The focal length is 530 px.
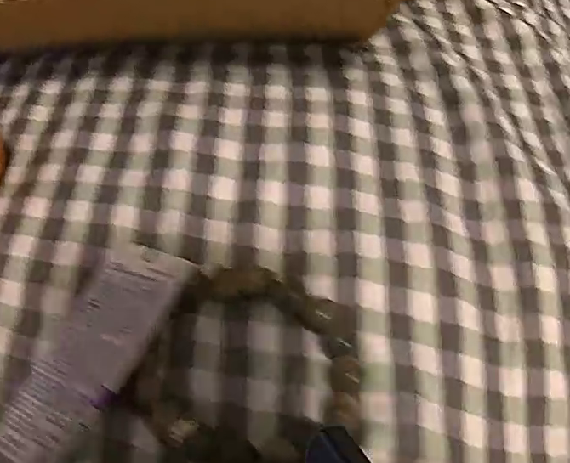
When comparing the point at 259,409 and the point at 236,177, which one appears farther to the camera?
the point at 236,177

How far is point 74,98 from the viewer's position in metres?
0.232

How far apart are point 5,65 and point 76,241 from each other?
0.460 ft

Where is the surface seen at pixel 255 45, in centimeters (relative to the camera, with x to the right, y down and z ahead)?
(-1.0, -9.4, 25.4)

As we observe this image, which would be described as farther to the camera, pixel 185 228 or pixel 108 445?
pixel 185 228

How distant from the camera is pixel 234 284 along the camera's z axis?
0.175 m

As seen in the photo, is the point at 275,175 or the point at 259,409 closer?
the point at 259,409

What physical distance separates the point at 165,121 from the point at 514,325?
0.535ft

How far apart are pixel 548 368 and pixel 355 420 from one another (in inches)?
3.02

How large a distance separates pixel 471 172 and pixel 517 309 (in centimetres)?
6.1

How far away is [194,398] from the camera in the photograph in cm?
15.2

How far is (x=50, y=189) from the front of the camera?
0.197 m

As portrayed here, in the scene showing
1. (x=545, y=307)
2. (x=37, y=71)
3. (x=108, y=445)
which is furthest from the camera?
(x=37, y=71)

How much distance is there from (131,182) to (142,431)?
0.099 metres

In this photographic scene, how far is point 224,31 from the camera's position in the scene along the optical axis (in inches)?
9.37

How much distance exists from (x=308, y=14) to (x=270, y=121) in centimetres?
5.1

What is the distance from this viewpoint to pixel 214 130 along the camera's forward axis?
8.56 inches

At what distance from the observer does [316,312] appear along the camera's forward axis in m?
0.170

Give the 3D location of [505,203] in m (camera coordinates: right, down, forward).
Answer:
(0.093, -0.013, 0.203)

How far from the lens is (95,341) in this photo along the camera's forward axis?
155 mm

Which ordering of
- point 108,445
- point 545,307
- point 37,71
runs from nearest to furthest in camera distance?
point 108,445 < point 545,307 < point 37,71

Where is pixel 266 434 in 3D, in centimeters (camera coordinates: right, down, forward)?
(-0.3, 5.9, 14.7)

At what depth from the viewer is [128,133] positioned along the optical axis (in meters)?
0.216
